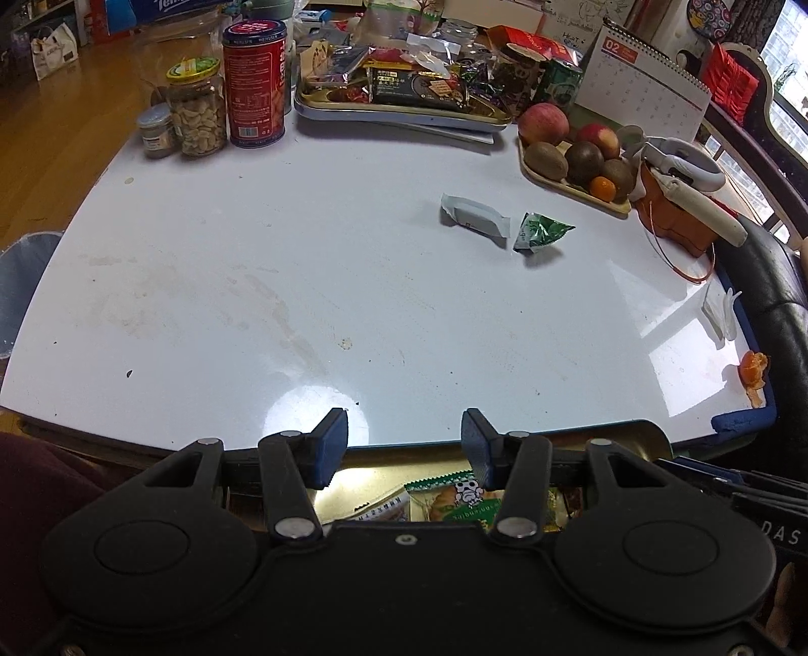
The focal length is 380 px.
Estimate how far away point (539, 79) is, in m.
0.478
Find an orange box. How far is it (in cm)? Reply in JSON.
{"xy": [676, 222], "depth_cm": 46.3}
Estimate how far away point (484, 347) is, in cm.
32.5
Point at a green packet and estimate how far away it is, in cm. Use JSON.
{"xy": [540, 233], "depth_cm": 37.3}
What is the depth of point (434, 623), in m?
0.040
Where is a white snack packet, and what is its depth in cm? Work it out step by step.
Pixel: (474, 219)
Edge pixels: (441, 199), (510, 232)
Apparent size = √((510 - 441)² + (232 - 199)²) = 76 px
Physical size ≈ 8.3 cm
Depth = focal length × physical size / apparent size = 380 × 8.3 / 76 = 41.5 cm
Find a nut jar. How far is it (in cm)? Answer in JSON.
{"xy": [195, 108], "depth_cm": 32.4}
